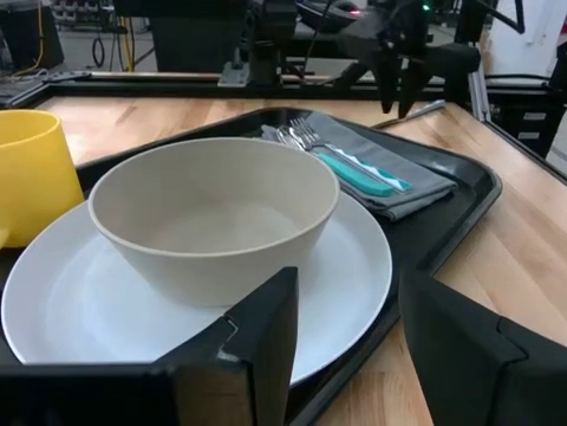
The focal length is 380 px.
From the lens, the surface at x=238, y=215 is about 34.9 cm away.
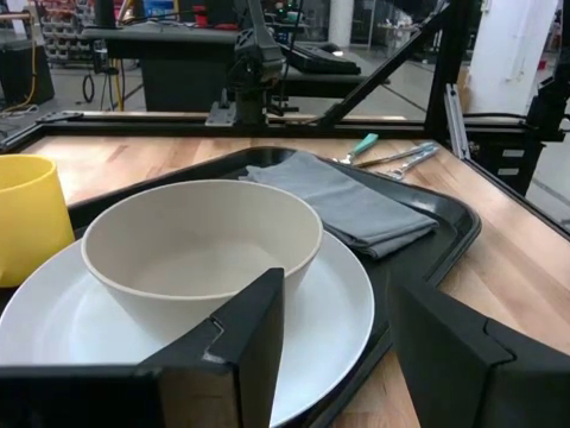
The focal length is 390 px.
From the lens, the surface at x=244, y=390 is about 6.1 cm away.
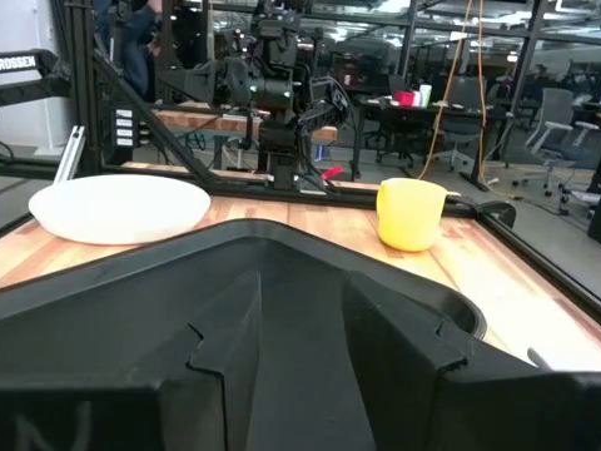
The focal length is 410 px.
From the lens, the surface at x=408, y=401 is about 7.1 cm away.
